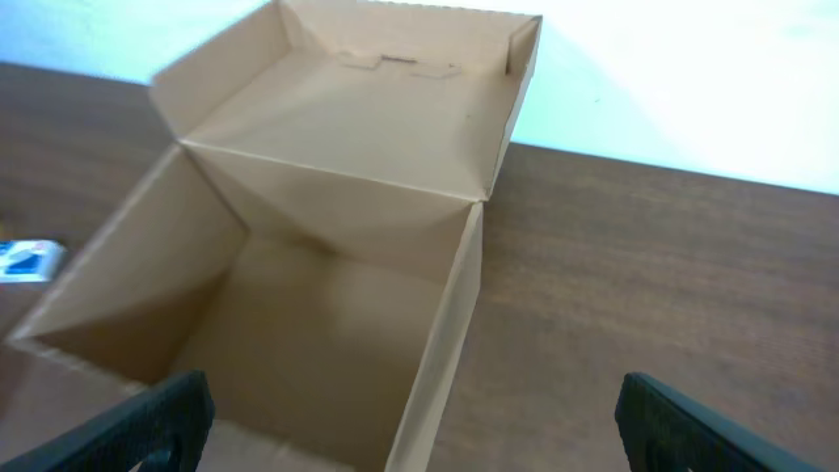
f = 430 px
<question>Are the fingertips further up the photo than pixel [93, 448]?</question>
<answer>Yes.</answer>
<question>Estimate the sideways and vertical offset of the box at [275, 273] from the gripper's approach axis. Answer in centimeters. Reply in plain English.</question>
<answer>In the gripper's own frame, pointing the fingers straight at the box at [275, 273] calls for a shift of 10.5 centimetres left and 8.6 centimetres down.</answer>
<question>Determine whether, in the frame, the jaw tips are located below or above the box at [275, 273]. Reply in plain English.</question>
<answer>The jaw tips appear below the box at [275, 273] in the frame.</answer>
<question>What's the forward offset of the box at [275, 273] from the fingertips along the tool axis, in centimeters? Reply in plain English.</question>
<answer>To be level with the box at [275, 273], the gripper must still advance 20.3 centimetres.</answer>
